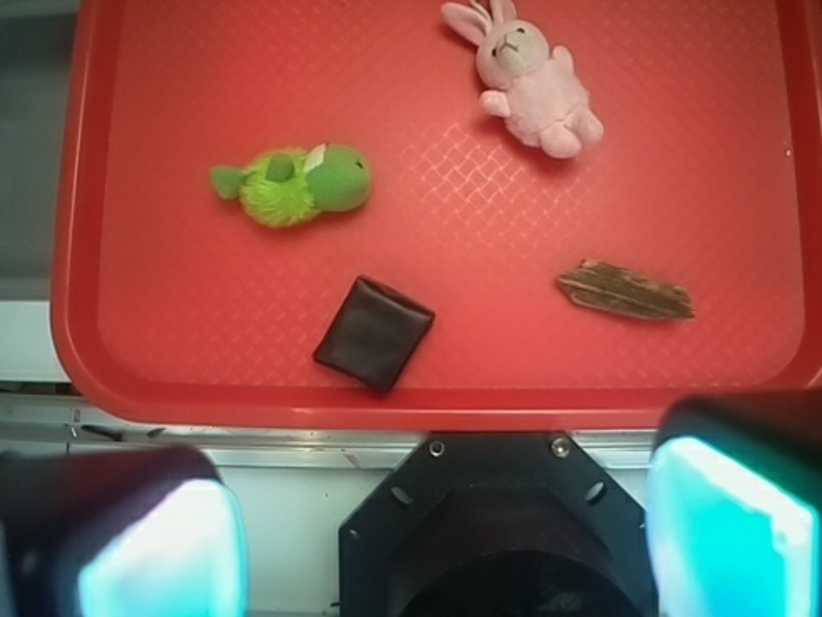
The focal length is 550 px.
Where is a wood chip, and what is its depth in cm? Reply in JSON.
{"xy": [602, 286], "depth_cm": 27.5}
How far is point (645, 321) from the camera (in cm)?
28.7
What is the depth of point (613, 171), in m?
0.294
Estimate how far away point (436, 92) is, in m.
0.299
